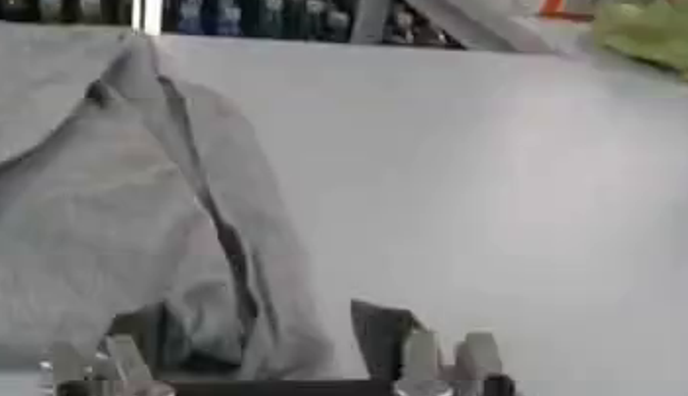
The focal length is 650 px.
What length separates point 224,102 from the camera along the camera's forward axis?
35.9 centimetres

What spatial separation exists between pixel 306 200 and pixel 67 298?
0.415ft

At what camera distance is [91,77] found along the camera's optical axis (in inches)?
14.07

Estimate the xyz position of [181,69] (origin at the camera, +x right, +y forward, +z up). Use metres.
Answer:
(-0.106, 0.409, 0.083)

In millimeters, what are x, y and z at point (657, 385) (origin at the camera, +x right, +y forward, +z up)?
(114, 258, -69)

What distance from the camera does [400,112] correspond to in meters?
0.422

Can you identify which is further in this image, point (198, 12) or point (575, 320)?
point (198, 12)

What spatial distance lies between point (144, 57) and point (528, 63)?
1.058ft

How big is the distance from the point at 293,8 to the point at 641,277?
104.9 cm

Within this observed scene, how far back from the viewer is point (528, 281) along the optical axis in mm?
296

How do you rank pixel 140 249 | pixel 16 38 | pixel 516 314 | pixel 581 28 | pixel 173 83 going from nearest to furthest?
pixel 140 249, pixel 516 314, pixel 173 83, pixel 16 38, pixel 581 28

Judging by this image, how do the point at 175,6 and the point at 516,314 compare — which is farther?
the point at 175,6

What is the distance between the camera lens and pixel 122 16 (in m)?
1.122

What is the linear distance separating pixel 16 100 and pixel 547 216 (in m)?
0.284

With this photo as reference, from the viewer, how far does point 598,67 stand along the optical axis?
1.947ft

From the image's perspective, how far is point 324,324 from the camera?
0.791 ft

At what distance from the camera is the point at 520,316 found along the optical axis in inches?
10.75

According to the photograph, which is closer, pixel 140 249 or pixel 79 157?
pixel 140 249

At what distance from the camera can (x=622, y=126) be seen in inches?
18.93

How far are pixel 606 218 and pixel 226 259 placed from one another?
210 millimetres

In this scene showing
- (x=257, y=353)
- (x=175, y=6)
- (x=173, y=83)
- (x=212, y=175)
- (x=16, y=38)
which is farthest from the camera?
(x=175, y=6)

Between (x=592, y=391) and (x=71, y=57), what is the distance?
327mm

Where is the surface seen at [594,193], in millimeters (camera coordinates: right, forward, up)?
(136, 381, 3)
